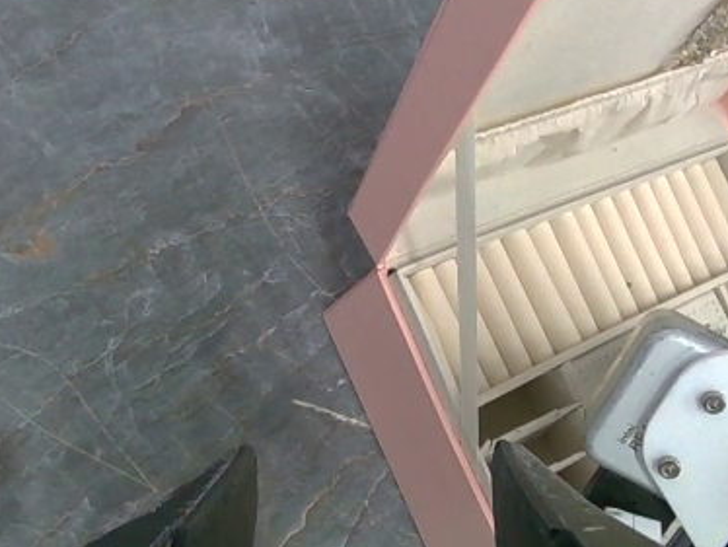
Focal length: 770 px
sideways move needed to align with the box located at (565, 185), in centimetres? Right by 8.8 cm
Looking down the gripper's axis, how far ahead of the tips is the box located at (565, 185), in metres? 0.208 m
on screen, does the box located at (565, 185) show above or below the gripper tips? Above
